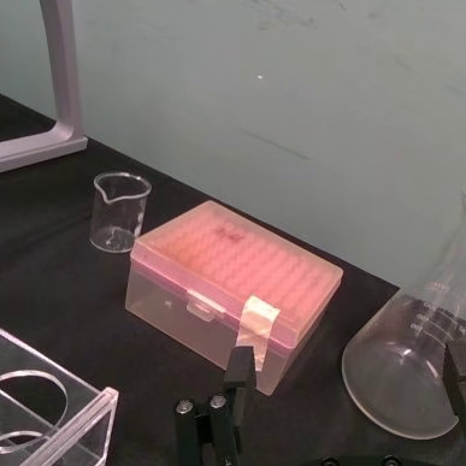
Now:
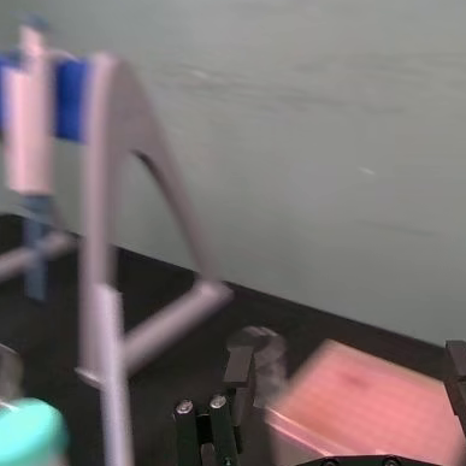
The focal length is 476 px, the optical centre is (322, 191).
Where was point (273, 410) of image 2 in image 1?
[140, 241]
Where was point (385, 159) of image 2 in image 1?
[282, 68]
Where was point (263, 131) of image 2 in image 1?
[158, 2]
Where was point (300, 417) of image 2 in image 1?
[167, 249]
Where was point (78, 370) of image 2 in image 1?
out of view
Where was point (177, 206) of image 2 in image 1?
[57, 19]
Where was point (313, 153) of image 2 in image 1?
[209, 41]
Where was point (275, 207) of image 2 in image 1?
[149, 89]
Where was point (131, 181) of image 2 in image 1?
out of view
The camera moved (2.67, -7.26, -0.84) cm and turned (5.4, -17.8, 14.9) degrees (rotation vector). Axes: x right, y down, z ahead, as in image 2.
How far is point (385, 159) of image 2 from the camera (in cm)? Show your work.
Same point in image 1: (282, 68)
Lens distortion: small
Without the rotation = (282, 68) rotated by (-5.4, 17.8, -14.9) degrees = (405, 108)
Parallax in y = 108 - 159 = -51 px
Pixels from centre = 108 - 191 = -83 px
Depth = (focal length * move down - pixels from centre * move ahead) / parallax = (476 * (-7.26) - (-83) * (-0.84)) / (-51) = (-3455.76 - 69.72) / (-51) = -3525.48 / (-51) = 69.1 cm
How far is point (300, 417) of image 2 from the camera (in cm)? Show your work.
Same point in image 1: (167, 249)
Lens distortion: small
Without the rotation = (167, 249) rotated by (-5.4, 17.8, -14.9) degrees = (342, 310)
Parallax in y = 310 - 417 = -107 px
Pixels from centre = 310 - 191 = 119 px
Depth = (focal length * move down - pixels from centre * move ahead) / parallax = (476 * (-7.26) - 119 * (-0.84)) / (-107) = (-3455.76 - (-99.96)) / (-107) = -3355.8 / (-107) = 31.4 cm
